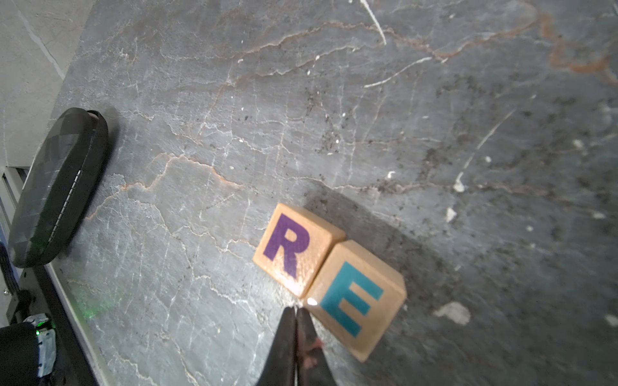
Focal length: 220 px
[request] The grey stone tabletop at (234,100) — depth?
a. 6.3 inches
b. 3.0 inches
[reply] a.
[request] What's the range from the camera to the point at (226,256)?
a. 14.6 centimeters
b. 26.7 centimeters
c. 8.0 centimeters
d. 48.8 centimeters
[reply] a.
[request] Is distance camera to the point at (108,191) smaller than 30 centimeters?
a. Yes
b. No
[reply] a.
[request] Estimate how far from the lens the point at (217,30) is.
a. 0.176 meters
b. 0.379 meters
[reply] a.
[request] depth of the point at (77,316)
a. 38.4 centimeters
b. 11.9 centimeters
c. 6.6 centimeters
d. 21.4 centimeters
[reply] d.
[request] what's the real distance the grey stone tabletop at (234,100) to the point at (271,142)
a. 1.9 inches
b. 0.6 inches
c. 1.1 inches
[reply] a.
